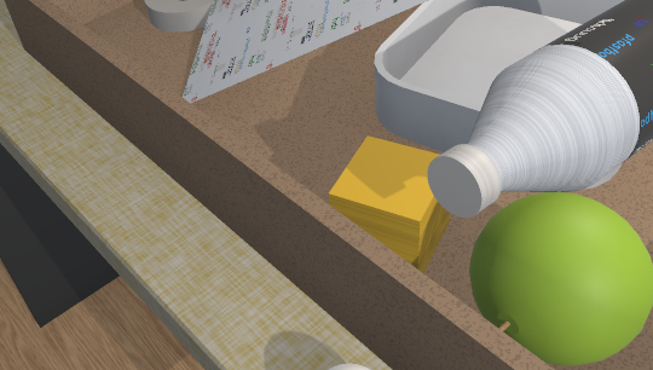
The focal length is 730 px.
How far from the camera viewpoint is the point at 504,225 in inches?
13.56

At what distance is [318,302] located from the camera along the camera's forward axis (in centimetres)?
40.6

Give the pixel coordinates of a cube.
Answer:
(392, 198)

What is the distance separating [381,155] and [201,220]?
4.96 inches

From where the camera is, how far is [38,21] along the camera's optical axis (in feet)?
1.78

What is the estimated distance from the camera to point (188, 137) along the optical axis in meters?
0.43

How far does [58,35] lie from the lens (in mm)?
520

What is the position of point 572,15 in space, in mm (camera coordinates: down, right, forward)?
(-130, 187, 576)

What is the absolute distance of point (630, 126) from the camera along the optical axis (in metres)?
0.34

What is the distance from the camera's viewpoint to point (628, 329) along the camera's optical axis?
0.33 m

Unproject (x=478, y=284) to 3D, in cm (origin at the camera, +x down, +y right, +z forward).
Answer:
(4.7, 7.1, 35.3)

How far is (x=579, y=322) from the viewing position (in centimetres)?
32.3
